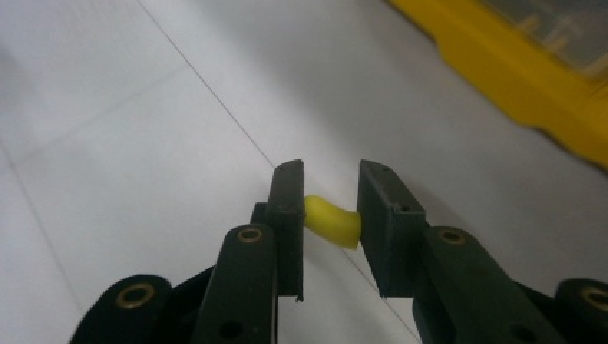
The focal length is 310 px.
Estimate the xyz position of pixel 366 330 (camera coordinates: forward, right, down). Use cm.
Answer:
(11.4, 2.4, 5.8)

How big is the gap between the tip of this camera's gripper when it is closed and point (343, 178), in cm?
2.6

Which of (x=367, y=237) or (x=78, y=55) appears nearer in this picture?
(x=367, y=237)

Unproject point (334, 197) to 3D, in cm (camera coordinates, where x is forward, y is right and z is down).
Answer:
(13.3, 1.4, 1.0)

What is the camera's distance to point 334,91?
6.01 inches

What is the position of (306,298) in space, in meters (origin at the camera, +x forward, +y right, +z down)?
(0.119, 0.001, 0.048)

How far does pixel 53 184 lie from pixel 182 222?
0.205ft

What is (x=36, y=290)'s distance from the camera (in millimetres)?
121

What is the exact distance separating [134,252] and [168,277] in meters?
0.02

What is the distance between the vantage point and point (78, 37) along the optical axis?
0.17 metres

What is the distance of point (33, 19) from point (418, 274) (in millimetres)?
230

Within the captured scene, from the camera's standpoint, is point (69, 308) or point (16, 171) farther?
point (16, 171)

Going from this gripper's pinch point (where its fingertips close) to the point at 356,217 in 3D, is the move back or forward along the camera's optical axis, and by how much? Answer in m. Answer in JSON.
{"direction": "back", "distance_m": 0.017}

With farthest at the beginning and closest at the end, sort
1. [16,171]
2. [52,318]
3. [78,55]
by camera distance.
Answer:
[78,55], [16,171], [52,318]

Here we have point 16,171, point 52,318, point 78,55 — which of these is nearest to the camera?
point 52,318

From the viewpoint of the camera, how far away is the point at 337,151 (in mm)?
141

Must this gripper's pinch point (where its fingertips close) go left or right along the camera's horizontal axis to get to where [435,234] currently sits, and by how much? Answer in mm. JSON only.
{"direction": "right", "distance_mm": 22}

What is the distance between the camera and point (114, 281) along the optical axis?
0.400 ft

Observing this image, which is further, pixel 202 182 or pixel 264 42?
pixel 264 42

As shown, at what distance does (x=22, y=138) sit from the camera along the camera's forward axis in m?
0.14

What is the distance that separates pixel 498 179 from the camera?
13.4 cm

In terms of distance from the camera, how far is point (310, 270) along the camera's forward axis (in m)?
0.12

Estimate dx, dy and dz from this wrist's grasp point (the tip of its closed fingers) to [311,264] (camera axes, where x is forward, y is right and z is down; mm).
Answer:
(11, -5, 28)

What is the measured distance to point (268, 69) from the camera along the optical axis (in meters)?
0.16

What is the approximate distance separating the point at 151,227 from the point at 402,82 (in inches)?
5.25

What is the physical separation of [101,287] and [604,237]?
0.20 metres
